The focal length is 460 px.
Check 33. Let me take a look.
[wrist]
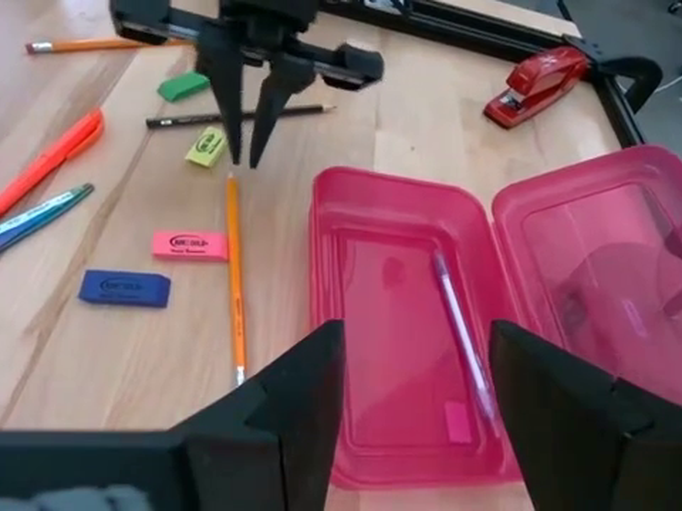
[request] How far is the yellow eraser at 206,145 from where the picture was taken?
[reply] 385 millimeters
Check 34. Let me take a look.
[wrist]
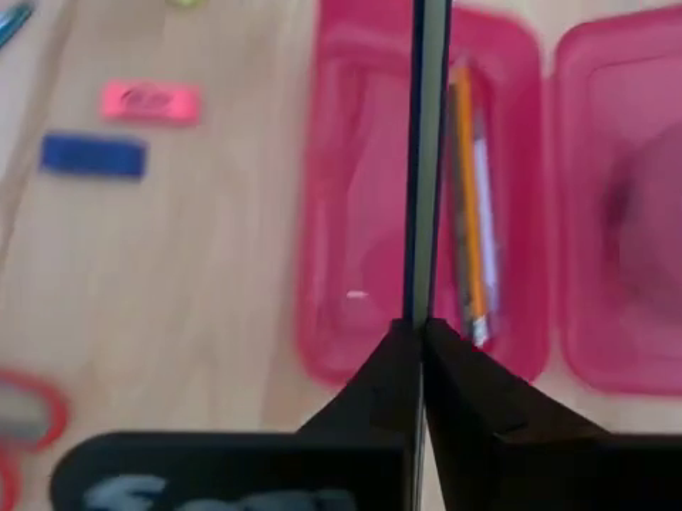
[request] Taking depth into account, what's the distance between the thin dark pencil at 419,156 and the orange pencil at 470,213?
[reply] 188 millimeters
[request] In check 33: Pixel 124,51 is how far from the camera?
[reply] 446 millimeters
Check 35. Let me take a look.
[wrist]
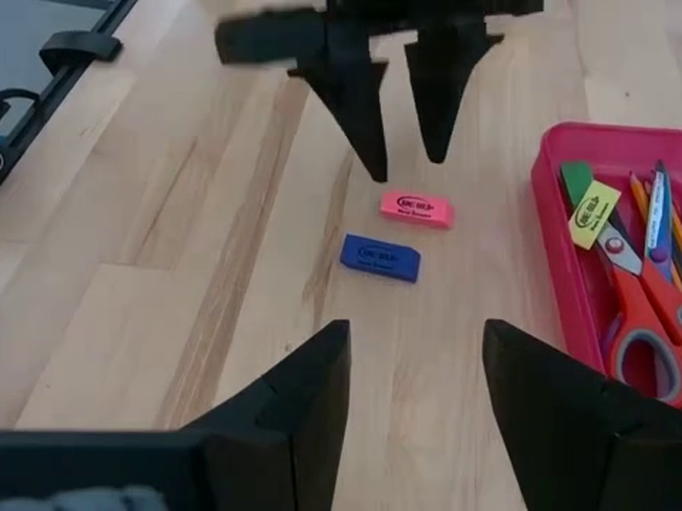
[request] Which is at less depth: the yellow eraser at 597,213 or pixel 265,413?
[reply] Pixel 265,413
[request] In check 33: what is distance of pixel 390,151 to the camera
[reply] 435 millimeters
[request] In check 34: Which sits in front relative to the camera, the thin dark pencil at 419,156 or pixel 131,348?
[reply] The thin dark pencil at 419,156
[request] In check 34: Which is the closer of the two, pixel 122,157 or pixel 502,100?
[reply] Pixel 122,157
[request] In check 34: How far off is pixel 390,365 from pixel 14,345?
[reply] 235 millimeters
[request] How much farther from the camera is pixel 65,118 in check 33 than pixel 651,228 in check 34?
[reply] 112 millimeters
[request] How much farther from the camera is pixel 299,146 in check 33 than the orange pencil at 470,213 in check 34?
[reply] 141 millimeters
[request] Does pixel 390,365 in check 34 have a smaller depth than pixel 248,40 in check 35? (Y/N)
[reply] Y
